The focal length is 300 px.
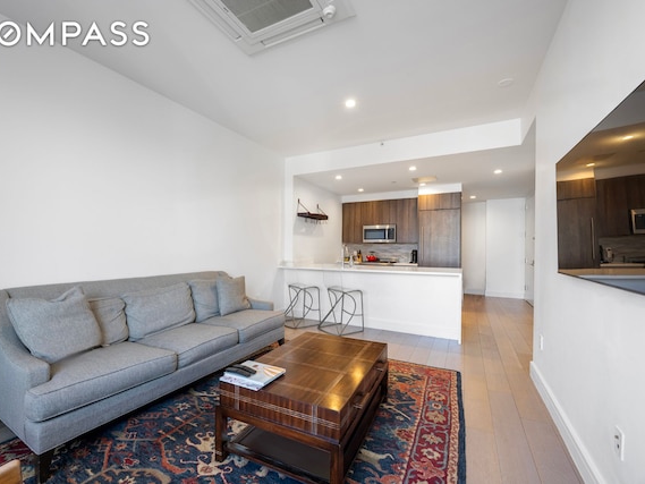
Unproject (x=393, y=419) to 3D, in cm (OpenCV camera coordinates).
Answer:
(50, 126, 215)

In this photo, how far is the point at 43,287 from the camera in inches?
85.3

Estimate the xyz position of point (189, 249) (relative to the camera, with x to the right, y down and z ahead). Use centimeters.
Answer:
(-156, 9, 345)

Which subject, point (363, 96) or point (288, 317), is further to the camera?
point (288, 317)

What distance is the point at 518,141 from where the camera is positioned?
3659mm

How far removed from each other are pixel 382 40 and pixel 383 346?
2374 millimetres

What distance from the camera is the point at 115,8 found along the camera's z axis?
2.01 m

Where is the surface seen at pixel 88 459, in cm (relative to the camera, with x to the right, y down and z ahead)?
(-134, 124, 165)

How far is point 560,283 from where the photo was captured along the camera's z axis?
217 cm

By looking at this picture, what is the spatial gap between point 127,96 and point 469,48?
307 cm

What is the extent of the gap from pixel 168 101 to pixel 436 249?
5.09 metres

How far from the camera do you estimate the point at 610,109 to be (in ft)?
4.71

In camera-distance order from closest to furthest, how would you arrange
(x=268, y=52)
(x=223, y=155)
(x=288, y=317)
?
(x=268, y=52) → (x=223, y=155) → (x=288, y=317)

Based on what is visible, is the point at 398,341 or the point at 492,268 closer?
the point at 398,341

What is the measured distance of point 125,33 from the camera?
2250 millimetres

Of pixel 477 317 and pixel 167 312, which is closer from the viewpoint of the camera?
pixel 167 312

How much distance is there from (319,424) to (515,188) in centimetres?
643

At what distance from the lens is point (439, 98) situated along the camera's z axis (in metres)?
3.20

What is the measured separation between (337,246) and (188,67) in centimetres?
504

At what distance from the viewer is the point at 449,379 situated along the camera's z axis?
2.83 metres

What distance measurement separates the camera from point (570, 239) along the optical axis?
1.81 m

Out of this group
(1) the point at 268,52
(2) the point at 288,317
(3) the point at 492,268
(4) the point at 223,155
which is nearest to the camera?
(1) the point at 268,52

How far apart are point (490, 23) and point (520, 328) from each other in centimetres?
413
